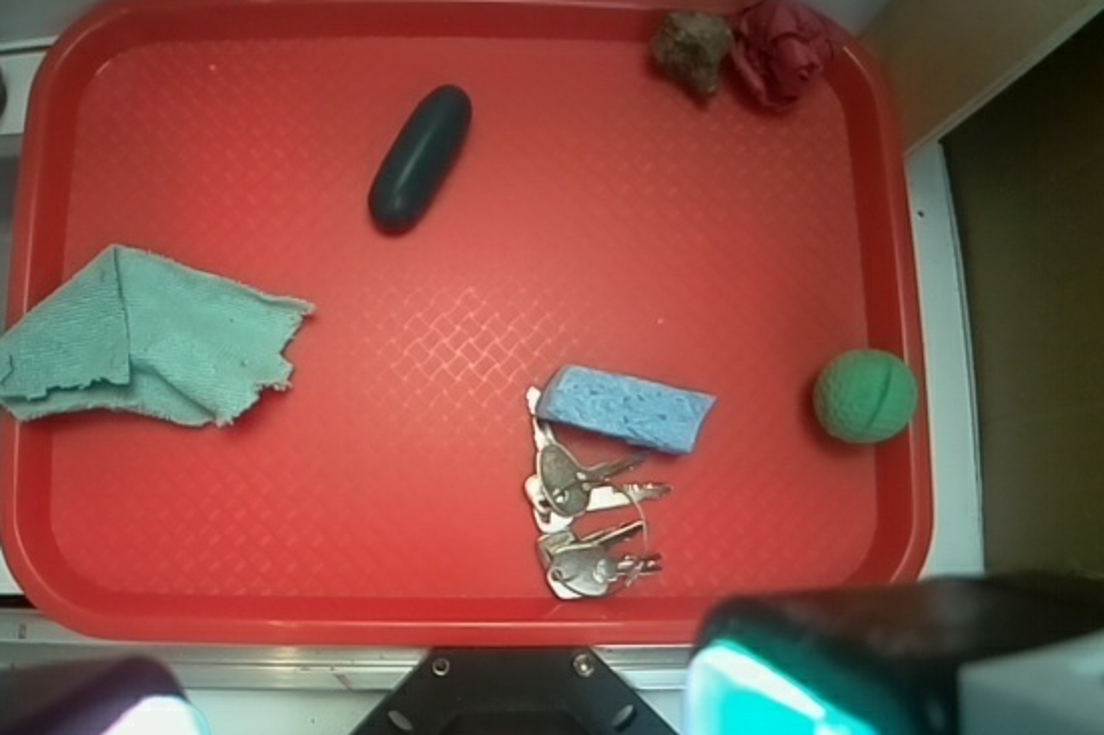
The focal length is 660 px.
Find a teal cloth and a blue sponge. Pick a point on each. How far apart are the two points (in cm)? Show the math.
Teal cloth: pixel (137, 341), depth ≈ 27.5 cm
Blue sponge: pixel (626, 403), depth ≈ 27.0 cm
Offset across the image ≈ 20.6 cm
Depth offset = 27.5 - 27.0 = 0.5 cm
Distance = √(offset across the image² + depth offset²) = √(20.6² + 0.5²) = 20.6 cm
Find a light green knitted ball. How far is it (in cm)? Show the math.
Position in the image: (864, 393)
Edge pixels: (812, 396), (916, 396)
Size in pixels = 916 - 812 = 104 px
Physical size ≈ 4.0 cm
Distance = focal length × physical size / size in pixels = 660 × 4.0 / 104 = 25.4 cm
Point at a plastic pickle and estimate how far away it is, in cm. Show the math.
Position in the image: (421, 155)
Edge pixels: (378, 229), (462, 90)
Size in pixels = √((462 - 378)² + (229 - 90)²) = 162 px
Physical size ≈ 7.0 cm
Distance = focal length × physical size / size in pixels = 660 × 7.0 / 162 = 28.5 cm
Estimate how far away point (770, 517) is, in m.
0.282
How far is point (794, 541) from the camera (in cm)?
28.2
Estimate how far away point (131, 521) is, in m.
0.280
